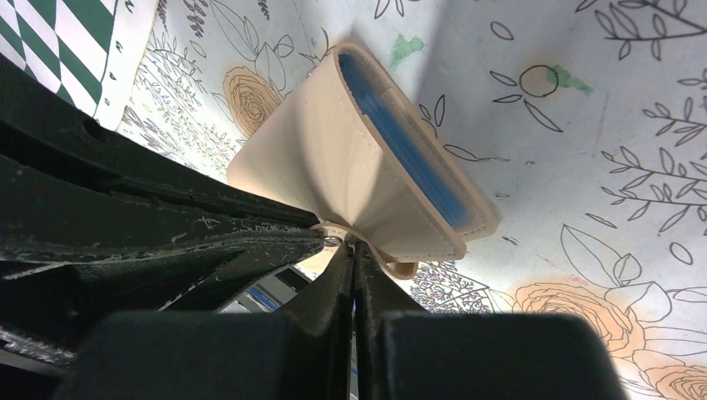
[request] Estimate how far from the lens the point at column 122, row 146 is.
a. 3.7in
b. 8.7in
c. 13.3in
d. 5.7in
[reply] a. 3.7in
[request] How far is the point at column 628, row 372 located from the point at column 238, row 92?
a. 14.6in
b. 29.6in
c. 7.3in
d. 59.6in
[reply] c. 7.3in
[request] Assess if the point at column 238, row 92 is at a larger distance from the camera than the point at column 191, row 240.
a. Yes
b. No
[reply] a. Yes
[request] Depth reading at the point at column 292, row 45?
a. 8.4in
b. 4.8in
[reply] b. 4.8in
